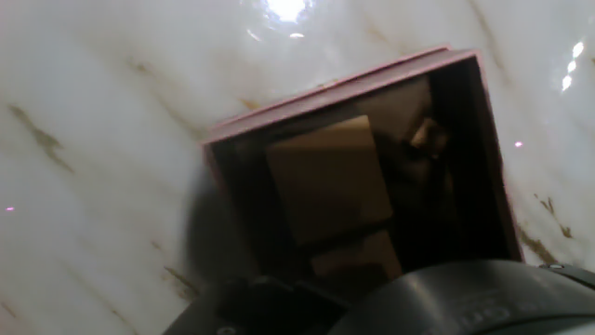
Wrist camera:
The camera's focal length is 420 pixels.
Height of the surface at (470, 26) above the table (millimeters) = 0
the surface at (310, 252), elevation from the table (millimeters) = 56
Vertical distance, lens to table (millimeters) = 285
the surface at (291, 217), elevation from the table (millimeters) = 64
